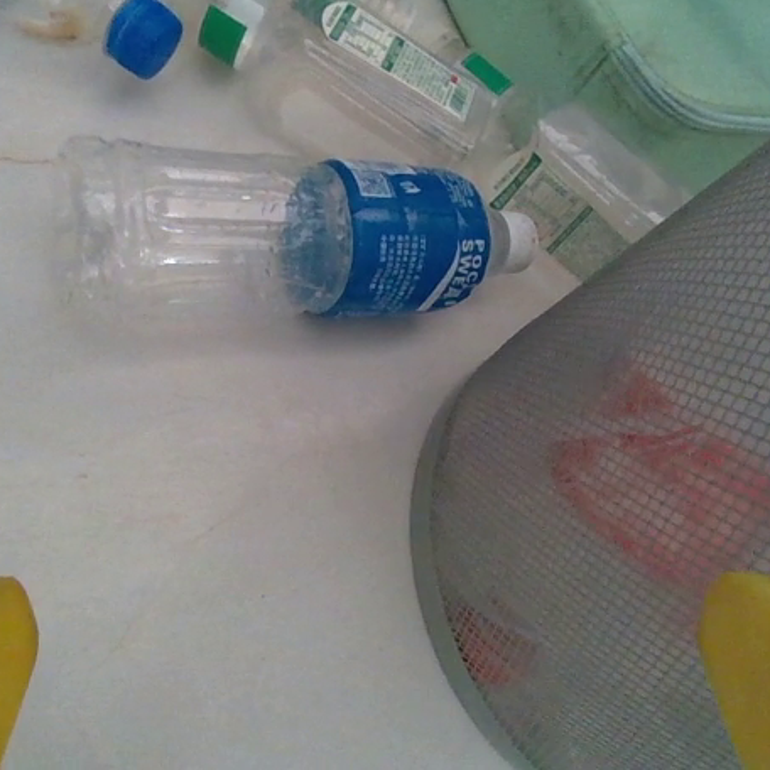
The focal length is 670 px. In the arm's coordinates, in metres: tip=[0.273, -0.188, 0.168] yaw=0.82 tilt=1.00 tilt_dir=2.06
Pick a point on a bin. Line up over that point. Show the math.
Bin: at (691, 466)
Going straight down, the gripper lands at: (156, 662)
Gap right in the image: about 0.103 m
Gap up in the image: about 0.041 m
Image right, in the arm's axes = (cos(yaw), sin(yaw)) = (cos(0.82), sin(0.82)) = (0.682, 0.731)
Image up, in the arm's axes = (-sin(yaw), cos(yaw)) = (-0.731, 0.682)
Move = gap right * image right + gap up * image up = 0.103 * (0.682, 0.731) + 0.041 * (-0.731, 0.682) = (0.040, 0.103) m
Target = tip + move = (0.273, -0.188) + (0.040, 0.103) = (0.313, -0.085) m
Distance to move = sqrt(0.040^2 + 0.103^2) = 0.110 m
Lined up to begin with (within 0.02 m)? 0.110 >= 0.02, so no
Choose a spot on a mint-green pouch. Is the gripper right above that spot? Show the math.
Mint-green pouch: at (656, 26)
Going straight down, the gripper lands at: (156, 662)
Gap right in the image: about 0.203 m
Gap up in the image: about 0.309 m
Image right, in the arm's axes = (cos(yaw), sin(yaw)) = (cos(0.82), sin(0.82)) = (0.682, 0.731)
Image up, in the arm's axes = (-sin(yaw), cos(yaw)) = (-0.731, 0.682)
Move = gap right * image right + gap up * image up = 0.203 * (0.682, 0.731) + 0.309 * (-0.731, 0.682) = (-0.087, 0.359) m
Target = tip + move = (0.273, -0.188) + (-0.087, 0.359) = (0.186, 0.171) m
Distance to move = sqrt((-0.087)^2 + 0.359^2) = 0.369 m
Lined up (within 0.02 m)? 0.369 >= 0.02, so no
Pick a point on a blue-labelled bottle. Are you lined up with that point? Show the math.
Blue-labelled bottle: at (321, 237)
Going straight down, the gripper lands at: (156, 662)
Gap right in the image: about 0.029 m
Gap up in the image: about 0.138 m
Image right, in the arm's axes = (cos(yaw), sin(yaw)) = (cos(0.82), sin(0.82)) = (0.682, 0.731)
Image up, in the arm's axes = (-sin(yaw), cos(yaw)) = (-0.731, 0.682)
Move = gap right * image right + gap up * image up = 0.029 * (0.682, 0.731) + 0.138 * (-0.731, 0.682) = (-0.081, 0.115) m
Target = tip + move = (0.273, -0.188) + (-0.081, 0.115) = (0.192, -0.073) m
Distance to move = sqrt((-0.081)^2 + 0.115^2) = 0.141 m
Lined up (within 0.02 m)? 0.141 >= 0.02, so no
